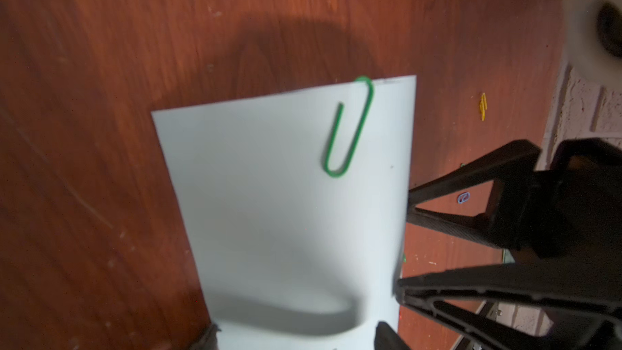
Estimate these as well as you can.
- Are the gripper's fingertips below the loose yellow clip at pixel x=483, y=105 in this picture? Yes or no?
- Yes.
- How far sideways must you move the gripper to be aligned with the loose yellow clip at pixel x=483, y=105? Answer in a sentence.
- Lining my fingers up with the loose yellow clip at pixel x=483, y=105 takes a sideways move of 0.181 m right.
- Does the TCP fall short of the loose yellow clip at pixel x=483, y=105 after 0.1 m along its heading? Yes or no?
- Yes
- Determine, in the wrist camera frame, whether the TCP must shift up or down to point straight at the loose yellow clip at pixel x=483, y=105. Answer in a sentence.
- In the wrist camera frame, the gripper points at the loose yellow clip at pixel x=483, y=105 by going up.
